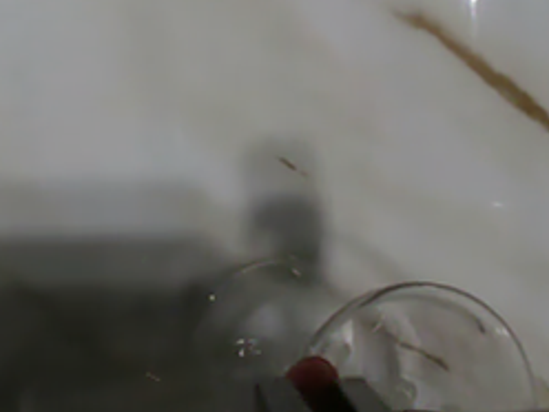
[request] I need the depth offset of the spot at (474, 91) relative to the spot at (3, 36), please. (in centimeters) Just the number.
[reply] 6.5
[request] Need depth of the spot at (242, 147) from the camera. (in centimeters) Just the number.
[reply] 33.1
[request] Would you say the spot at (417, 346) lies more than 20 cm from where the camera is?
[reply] yes
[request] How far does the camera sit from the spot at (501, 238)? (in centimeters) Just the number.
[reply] 37.1
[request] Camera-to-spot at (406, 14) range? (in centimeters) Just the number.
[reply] 35.0
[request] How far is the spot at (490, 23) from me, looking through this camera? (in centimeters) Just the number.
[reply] 36.2
